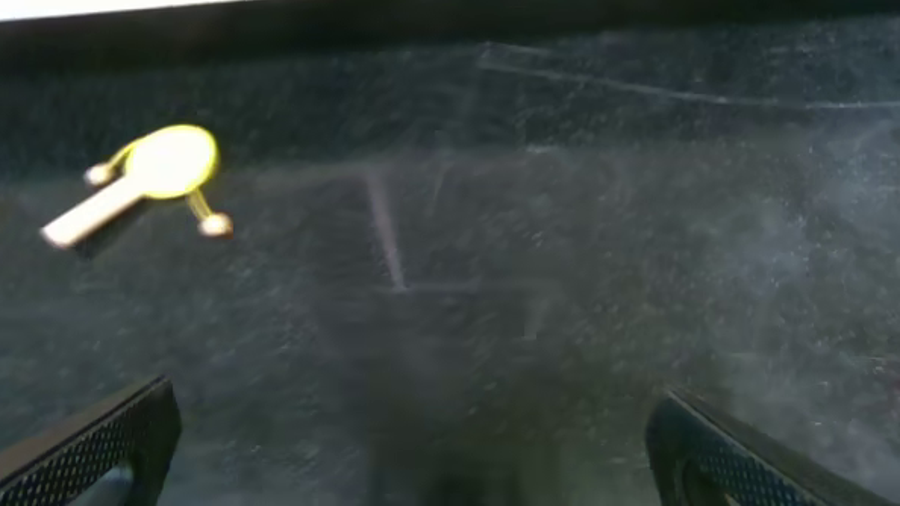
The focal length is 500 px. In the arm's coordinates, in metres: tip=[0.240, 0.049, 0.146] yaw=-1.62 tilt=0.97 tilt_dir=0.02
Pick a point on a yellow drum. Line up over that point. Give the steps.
Yellow drum: pixel (158, 165)
Spot straight below the gripper: (443, 445)
Error right in the picture ≈ -0.166 m
Error up in the picture ≈ 0.147 m
Picture right, in the arm's axes = (cos(yaw), sin(yaw)) = (cos(-1.62), sin(-1.62)) = (-0.049, -0.999)
Picture up, in the arm's axes = (-sin(yaw), cos(yaw)) = (0.999, -0.049)
Move = error right × picture right + error up × picture up = -0.166 × (-0.049, -0.999) + 0.147 × (0.999, -0.049) = (0.155, 0.159) m
New position = tip + move = (0.240, 0.049) + (0.155, 0.159) = (0.395, 0.208) m
Distance to move = √(0.155² + 0.159²) = 0.222 m
Lined up before the move (within 0.02 m)? 0.222 ≥ 0.02, so no
